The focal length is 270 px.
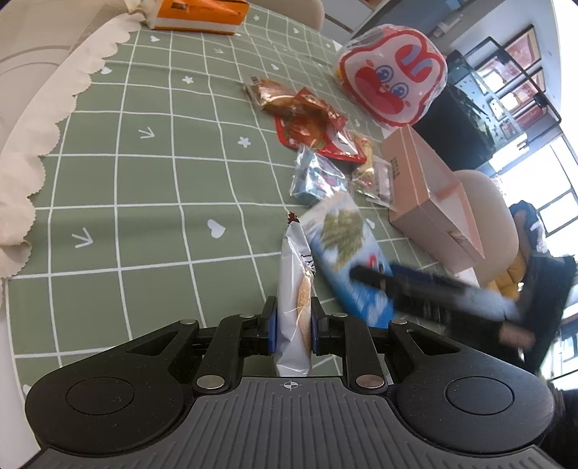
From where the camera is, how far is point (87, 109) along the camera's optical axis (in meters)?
0.173

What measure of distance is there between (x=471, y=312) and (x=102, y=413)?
0.655 ft

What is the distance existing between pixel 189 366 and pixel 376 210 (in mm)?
323

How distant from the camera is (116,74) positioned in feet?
0.672

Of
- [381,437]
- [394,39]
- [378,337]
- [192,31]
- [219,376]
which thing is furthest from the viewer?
[394,39]

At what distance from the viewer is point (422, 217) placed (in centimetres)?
33.4

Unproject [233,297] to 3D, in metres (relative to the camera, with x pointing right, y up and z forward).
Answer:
(-0.041, -0.042, 0.188)

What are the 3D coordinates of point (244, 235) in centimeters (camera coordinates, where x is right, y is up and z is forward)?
(-3.6, 0.2, 21.7)

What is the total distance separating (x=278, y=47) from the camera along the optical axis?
1.416 feet

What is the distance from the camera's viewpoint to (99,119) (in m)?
0.177

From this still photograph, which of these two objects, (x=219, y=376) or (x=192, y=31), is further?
(x=192, y=31)

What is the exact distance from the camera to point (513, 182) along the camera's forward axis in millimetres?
2514

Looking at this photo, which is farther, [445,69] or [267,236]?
[445,69]

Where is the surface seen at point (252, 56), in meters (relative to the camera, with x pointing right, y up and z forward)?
(-0.060, 0.294, 0.361)

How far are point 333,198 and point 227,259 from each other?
12.5cm

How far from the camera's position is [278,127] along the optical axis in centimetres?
30.6

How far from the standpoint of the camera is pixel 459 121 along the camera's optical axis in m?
1.721

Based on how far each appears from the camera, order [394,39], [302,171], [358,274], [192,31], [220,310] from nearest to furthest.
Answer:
1. [220,310]
2. [358,274]
3. [302,171]
4. [192,31]
5. [394,39]

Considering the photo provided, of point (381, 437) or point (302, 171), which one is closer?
point (381, 437)

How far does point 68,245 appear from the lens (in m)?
0.133

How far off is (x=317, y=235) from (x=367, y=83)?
15.43 inches

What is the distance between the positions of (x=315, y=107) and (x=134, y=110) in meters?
0.213

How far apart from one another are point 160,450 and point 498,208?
3.257ft
